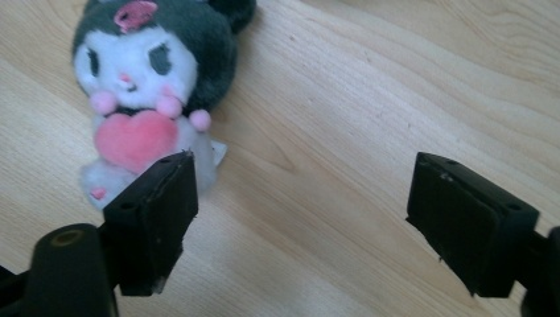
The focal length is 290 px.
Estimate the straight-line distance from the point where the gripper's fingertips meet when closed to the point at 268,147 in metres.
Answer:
0.057

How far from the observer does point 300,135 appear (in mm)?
167

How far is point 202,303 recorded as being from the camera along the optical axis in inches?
6.39

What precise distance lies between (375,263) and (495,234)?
117mm

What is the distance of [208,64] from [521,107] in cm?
19.1

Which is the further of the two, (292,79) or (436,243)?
(292,79)

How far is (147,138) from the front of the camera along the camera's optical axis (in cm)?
11.1

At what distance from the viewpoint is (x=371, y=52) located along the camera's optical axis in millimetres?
171

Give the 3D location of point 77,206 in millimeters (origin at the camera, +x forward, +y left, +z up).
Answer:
(157, 111, -27)

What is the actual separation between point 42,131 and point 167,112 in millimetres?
92

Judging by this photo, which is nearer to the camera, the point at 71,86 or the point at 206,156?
the point at 206,156

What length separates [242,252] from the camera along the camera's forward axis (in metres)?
0.164

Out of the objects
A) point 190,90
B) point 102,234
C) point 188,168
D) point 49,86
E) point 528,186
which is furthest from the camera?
point 528,186

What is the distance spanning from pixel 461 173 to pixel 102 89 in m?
0.134

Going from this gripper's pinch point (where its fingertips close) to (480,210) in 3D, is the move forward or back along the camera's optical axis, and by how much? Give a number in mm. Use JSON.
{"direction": "back", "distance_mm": 45}

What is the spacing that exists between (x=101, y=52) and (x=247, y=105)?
74 mm

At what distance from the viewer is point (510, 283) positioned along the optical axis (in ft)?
0.220

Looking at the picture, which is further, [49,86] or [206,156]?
[49,86]

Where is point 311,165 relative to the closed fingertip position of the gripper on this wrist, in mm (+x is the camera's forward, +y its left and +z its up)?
(55, -10, 2)

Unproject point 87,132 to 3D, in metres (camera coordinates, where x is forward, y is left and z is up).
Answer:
(0.158, 0.106, 0.014)

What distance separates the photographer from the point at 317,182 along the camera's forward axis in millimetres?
168

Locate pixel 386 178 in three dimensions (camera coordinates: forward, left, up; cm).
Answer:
(17.1, -6.4, -1.2)

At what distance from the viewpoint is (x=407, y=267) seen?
0.173m

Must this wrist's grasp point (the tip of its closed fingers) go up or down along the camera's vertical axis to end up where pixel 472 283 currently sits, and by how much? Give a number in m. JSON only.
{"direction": "down", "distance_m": 0.024}

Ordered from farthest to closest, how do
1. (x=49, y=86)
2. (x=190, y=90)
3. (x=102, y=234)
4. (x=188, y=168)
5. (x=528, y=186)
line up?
(x=528, y=186), (x=49, y=86), (x=190, y=90), (x=188, y=168), (x=102, y=234)

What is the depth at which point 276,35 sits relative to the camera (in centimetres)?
16.6

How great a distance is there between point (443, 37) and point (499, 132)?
69 millimetres
